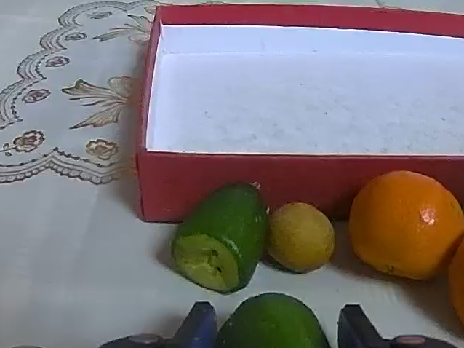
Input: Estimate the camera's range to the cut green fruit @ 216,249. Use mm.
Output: Roughly 180 millimeters from the viewpoint.
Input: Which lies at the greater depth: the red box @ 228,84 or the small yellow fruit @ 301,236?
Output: The red box sits farther back.
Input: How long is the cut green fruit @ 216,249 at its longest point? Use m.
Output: Around 0.04 meters long.
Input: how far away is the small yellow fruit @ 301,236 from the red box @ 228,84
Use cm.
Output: Around 15 centimeters.
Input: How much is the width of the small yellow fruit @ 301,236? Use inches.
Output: It's about 1 inch across.
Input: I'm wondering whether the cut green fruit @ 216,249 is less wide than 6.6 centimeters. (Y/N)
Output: Y.
